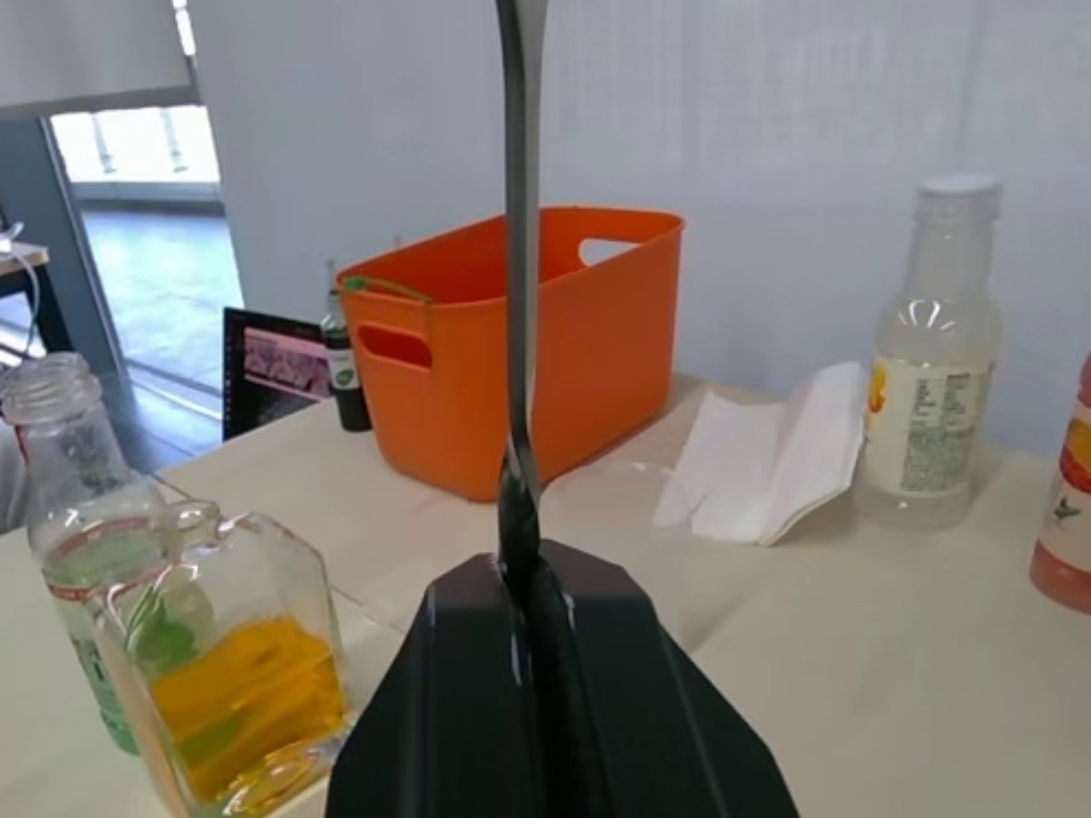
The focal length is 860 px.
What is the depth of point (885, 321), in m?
0.471
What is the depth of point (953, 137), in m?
0.612
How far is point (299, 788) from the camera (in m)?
0.390
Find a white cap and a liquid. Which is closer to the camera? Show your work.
White cap: pixel (962, 196), depth ≈ 42.9 cm
Liquid: pixel (253, 711), depth ≈ 36.4 cm
Depths: 36.4 < 42.9
Answer: liquid
